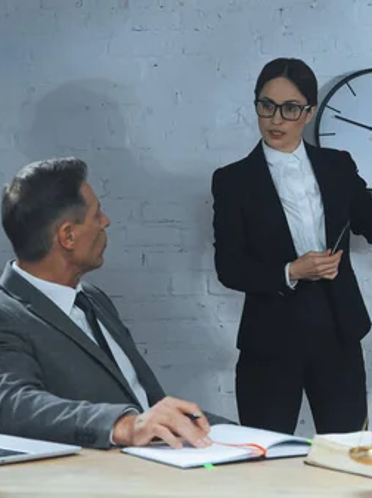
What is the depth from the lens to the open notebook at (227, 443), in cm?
206.1
